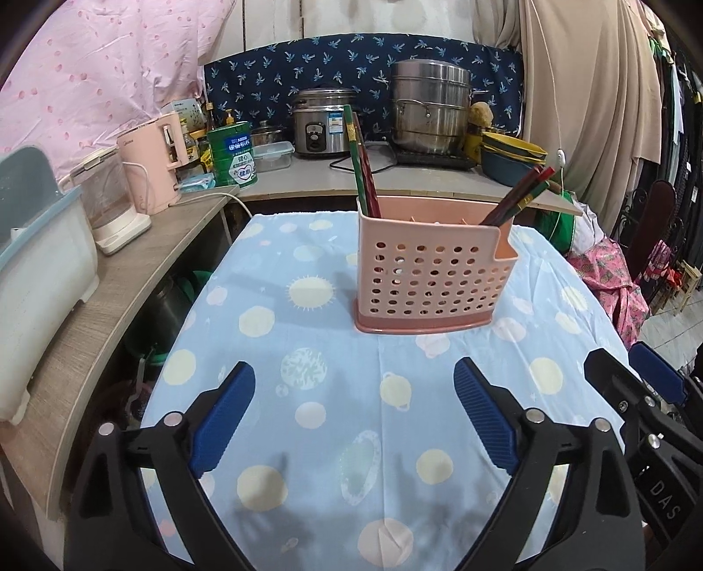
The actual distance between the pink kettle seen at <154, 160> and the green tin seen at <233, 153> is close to 0.221 m.
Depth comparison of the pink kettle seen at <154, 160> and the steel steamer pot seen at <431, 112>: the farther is the steel steamer pot.
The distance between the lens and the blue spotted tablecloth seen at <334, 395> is 0.256 m.
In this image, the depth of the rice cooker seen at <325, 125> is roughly 0.786 m.
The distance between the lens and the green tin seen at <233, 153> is 0.617 m.
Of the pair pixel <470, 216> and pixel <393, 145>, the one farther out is pixel <393, 145>.
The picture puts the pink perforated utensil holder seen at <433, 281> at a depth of 0.270 m.
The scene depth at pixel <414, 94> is 0.658 m.
